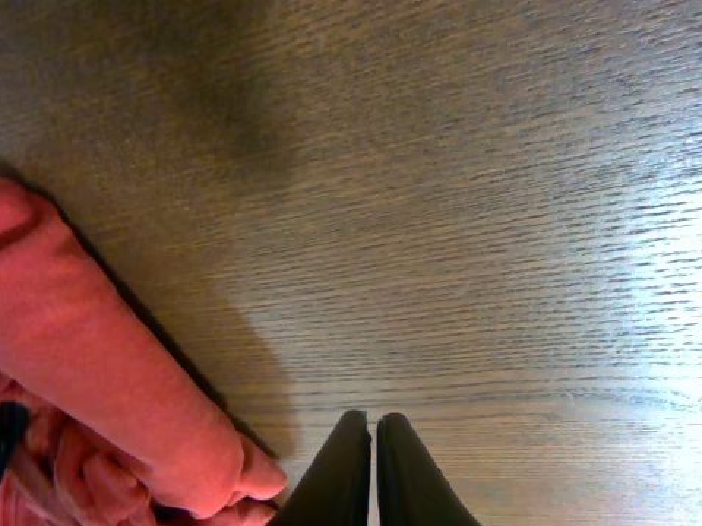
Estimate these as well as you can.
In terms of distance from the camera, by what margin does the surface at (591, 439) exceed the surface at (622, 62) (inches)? 2.9 in
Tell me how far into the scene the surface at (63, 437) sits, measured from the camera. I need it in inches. 6.7 in
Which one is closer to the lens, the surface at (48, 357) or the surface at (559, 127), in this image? the surface at (559, 127)
